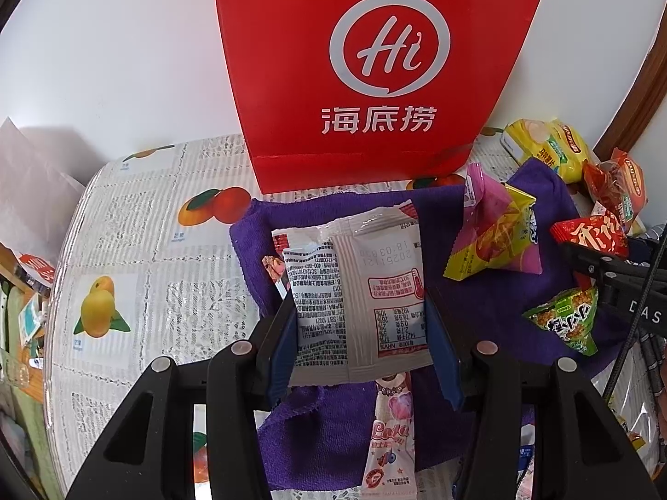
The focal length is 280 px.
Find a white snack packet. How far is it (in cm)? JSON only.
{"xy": [359, 298], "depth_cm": 10.7}
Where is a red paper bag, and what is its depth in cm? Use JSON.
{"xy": [368, 40], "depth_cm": 15.7}
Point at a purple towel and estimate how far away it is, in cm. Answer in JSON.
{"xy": [483, 298], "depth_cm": 22.4}
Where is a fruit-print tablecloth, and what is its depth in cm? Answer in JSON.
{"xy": [138, 252], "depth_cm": 21.6}
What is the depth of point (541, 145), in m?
0.308
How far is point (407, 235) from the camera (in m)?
0.121
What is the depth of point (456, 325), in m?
0.087
